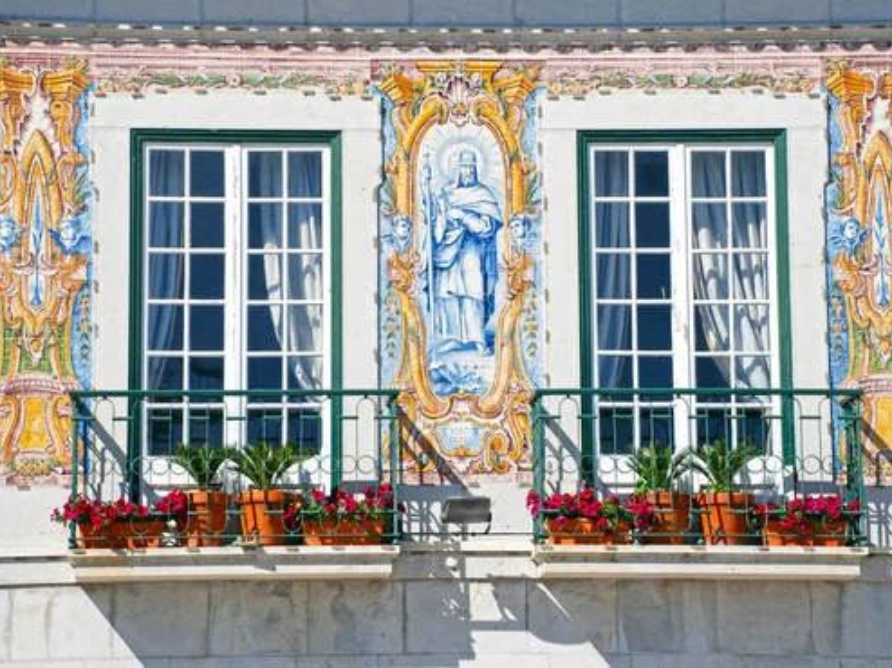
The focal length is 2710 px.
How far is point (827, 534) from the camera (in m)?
18.06
